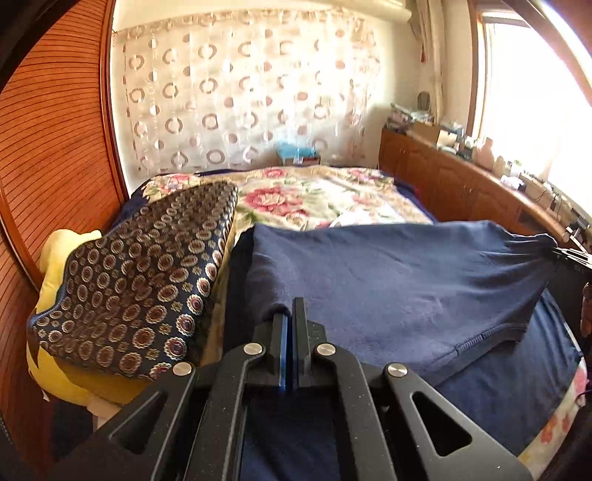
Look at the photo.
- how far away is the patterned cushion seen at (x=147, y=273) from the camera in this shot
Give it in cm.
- Around 16.0 centimeters.
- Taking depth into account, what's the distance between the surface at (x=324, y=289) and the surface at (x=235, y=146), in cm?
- roughly 179.2 centimeters
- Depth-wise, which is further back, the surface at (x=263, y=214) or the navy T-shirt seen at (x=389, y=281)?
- That's the surface at (x=263, y=214).
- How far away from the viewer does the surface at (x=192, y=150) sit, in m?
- Around 1.621 meters.
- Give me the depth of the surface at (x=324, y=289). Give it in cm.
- The surface at (x=324, y=289) sits about 18.6 centimeters away.
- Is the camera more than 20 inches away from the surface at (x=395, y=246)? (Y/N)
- N
